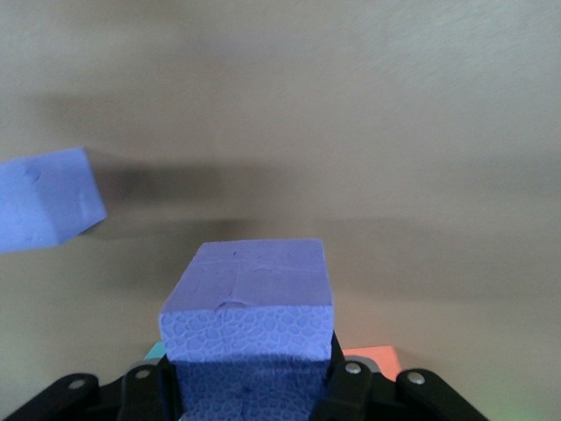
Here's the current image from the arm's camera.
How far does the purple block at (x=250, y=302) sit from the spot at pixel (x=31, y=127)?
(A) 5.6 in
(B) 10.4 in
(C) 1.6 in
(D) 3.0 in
B
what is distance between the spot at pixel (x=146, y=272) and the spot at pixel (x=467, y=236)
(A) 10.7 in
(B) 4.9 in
A
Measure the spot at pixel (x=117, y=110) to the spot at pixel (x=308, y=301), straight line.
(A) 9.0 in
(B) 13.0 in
A
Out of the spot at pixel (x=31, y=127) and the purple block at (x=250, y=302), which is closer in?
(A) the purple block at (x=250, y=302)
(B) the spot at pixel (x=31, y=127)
A
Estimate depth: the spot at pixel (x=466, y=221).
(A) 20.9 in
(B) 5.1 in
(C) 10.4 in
C
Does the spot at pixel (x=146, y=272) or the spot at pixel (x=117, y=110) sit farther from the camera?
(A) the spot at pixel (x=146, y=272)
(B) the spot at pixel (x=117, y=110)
A
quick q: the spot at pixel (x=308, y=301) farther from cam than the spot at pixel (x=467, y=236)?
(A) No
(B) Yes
A
